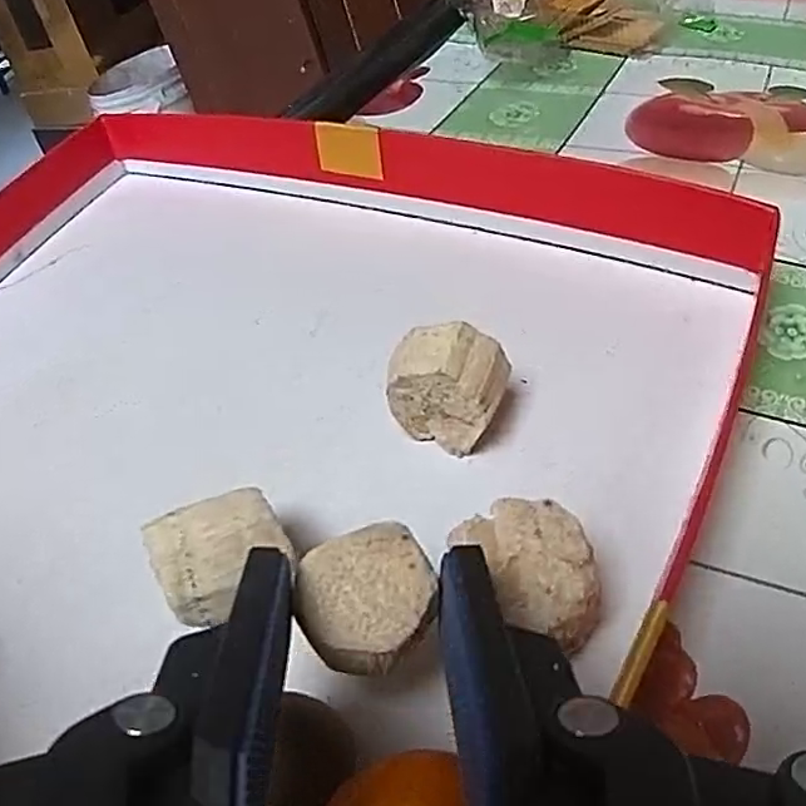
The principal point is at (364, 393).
With axes x forward, y right, z down, give the vector in cm that goes from the camera to the beige fruit chunk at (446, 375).
=> (15.9, 1.8, -0.1)
